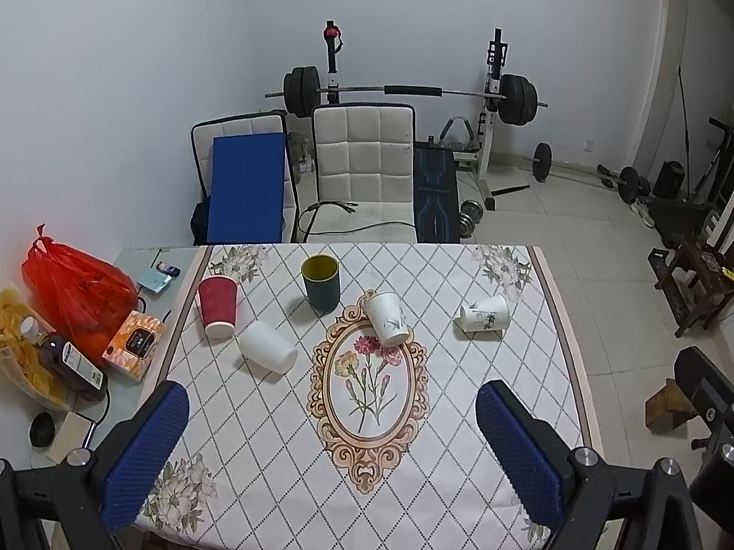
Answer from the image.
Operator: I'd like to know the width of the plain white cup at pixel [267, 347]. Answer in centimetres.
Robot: 7.2 centimetres
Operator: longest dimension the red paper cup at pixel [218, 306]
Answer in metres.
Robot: 0.143 metres
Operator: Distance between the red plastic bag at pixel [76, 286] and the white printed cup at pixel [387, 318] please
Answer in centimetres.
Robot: 67.9 centimetres
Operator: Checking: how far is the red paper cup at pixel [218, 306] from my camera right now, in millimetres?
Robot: 703 millimetres
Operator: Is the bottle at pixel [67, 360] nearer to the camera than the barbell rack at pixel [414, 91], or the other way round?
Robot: The bottle
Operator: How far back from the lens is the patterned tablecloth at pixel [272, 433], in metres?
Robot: 0.580 metres
